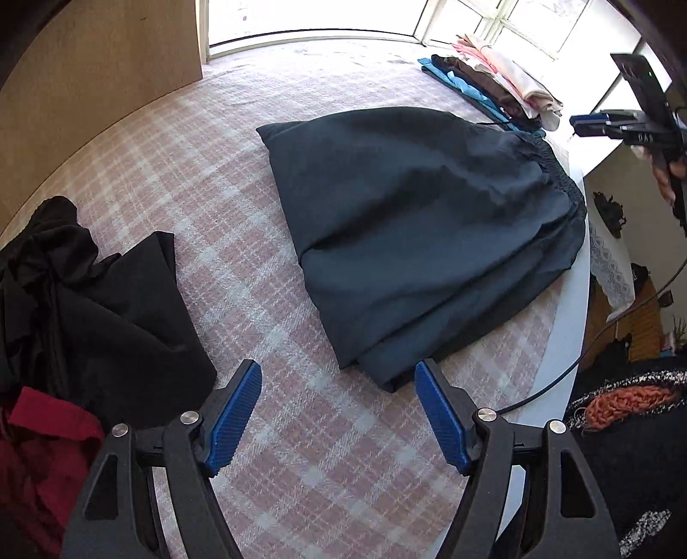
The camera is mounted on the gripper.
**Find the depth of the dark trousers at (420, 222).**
The depth is 0.188m.

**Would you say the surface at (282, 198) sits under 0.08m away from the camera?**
no

